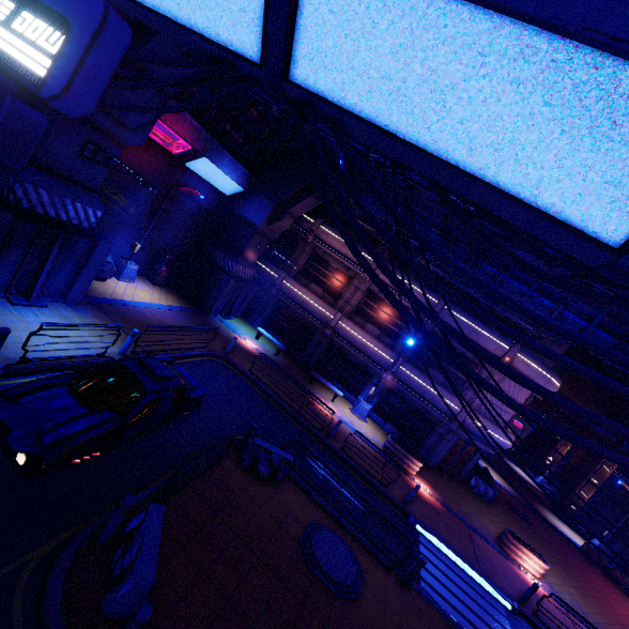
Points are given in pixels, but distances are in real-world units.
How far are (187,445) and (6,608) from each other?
545cm

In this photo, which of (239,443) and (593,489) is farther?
(593,489)

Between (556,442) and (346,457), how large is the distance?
4514cm

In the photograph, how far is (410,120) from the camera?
4.11 meters

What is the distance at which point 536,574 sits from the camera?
681 inches

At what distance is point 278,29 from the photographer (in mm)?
4367

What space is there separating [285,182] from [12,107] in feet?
64.7

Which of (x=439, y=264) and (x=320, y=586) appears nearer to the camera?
(x=320, y=586)

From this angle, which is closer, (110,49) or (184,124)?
(110,49)

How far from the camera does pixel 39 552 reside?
5.88 meters

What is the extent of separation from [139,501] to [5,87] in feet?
25.9

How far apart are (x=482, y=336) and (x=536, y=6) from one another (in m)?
20.1

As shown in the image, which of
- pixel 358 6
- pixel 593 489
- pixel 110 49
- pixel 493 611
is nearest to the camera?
pixel 110 49

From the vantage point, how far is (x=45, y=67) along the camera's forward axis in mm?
2719

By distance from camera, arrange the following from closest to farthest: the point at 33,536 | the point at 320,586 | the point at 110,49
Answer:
the point at 110,49
the point at 33,536
the point at 320,586

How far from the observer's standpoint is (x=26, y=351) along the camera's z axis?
8891 mm

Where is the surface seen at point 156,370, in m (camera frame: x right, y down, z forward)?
(-4.31, 1.52, 9.30)

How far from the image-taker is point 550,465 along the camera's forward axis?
1703 inches

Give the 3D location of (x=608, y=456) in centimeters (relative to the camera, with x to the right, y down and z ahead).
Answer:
(316, 152, 375)

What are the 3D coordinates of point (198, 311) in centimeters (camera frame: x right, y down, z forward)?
(-721, -18, 2109)

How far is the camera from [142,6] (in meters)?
5.47

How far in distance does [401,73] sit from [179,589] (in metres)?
9.17

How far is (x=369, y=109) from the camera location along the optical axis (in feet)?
14.2
